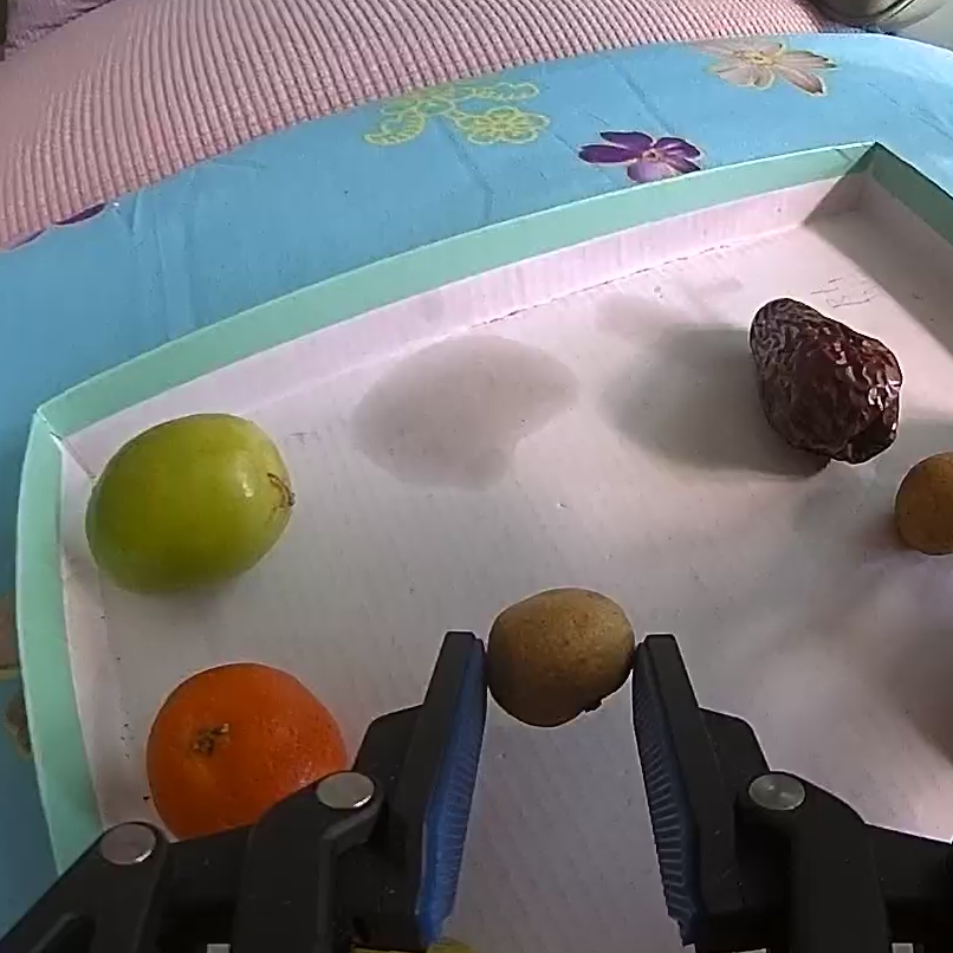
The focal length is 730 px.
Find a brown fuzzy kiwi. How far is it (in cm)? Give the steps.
Pixel: (558, 656)
Opposite edges: (531, 596), (586, 710)
Apparent size = sqrt((586 - 531)**2 + (710 - 596)**2) = 127 px
Actual size ~ 2.1 cm
Depth = focal length * actual size / apparent size = 730 * 2.1 / 127 = 12.1 cm
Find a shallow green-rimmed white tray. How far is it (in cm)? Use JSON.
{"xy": [49, 575], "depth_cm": 14.1}
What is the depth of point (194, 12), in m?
0.40
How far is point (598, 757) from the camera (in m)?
0.14
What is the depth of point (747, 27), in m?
0.42
